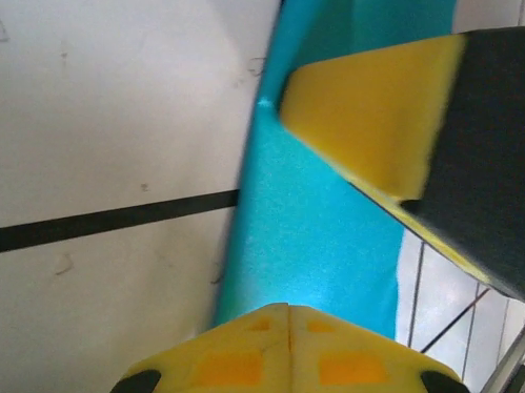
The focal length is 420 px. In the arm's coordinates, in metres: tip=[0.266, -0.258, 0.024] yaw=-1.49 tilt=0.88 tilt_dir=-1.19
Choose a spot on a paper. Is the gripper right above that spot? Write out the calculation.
Paper: pixel (301, 225)
Going straight down, the gripper lands at: (239, 303)
Gap right in the picture ~ 0.024 m
Gap up in the picture ~ 0.014 m
Picture right, in the arm's axes = (cos(yaw), sin(yaw)) = (cos(-1.49), sin(-1.49)) = (0.081, -0.997)
Picture up, in the arm's axes = (-sin(yaw), cos(yaw)) = (0.997, 0.081)
Move = gap right * picture right + gap up * picture up = 0.024 * (0.081, -0.997) + 0.014 * (0.997, 0.081) = (0.016, -0.023) m
Target = tip + move = (0.266, -0.258) + (0.016, -0.023) = (0.282, -0.281) m
Distance to move = sqrt(0.016**2 + (-0.023)**2) = 0.028 m
Lined up (within 0.02 m)? 0.028 >= 0.02, so no
